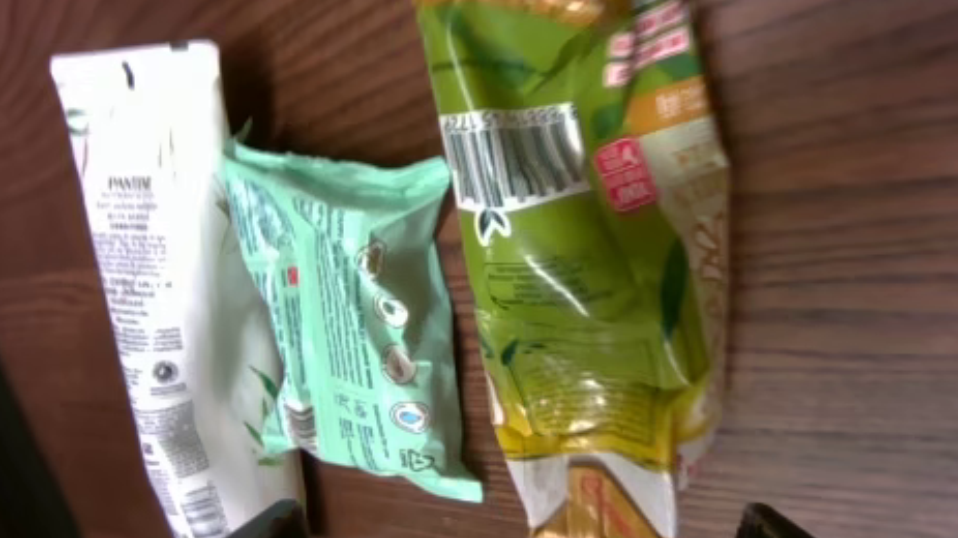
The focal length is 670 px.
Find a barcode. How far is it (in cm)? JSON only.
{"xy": [516, 160], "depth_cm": 13.1}
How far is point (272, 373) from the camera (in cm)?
25.7
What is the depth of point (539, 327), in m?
0.143
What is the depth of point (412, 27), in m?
0.192
